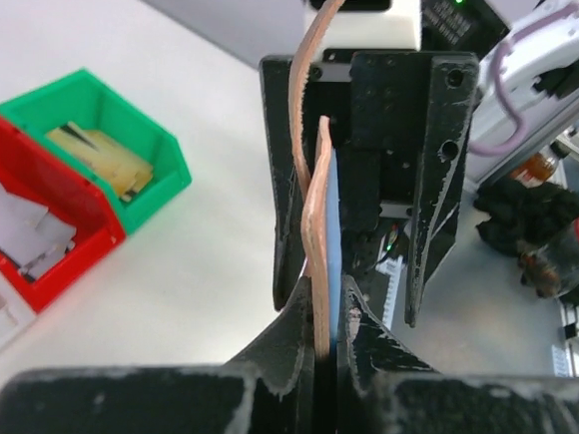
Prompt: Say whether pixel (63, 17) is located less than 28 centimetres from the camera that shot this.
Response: No

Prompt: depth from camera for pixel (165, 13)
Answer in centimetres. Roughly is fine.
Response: 83

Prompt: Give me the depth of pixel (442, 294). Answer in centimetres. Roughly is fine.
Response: 70

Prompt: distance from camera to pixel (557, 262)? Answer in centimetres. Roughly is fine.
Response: 76

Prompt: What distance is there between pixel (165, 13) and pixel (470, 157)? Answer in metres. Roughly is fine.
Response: 0.67

